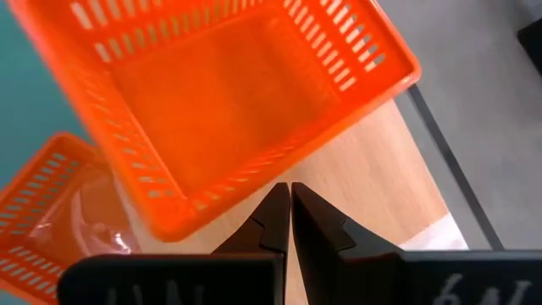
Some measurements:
What's the z-distance of the spot at 519,124 from the camera?
1285 mm
Depth of the spot at 371,189 from the viewer?
253 mm
How far does the spot at 371,189 sit from the spot at 329,241?
204 mm
Give me the depth of the spot at 444,71.
1239 mm
Which of the spot at 329,241 or the spot at 30,186 is the shorter distance from the camera?
the spot at 329,241
camera to the spot at 71,188 distance pls
262 mm
What's the depth of the spot at 448,156 in this frame?
1162 mm
how far between the spot at 30,186 and the spot at 448,156
1332 mm
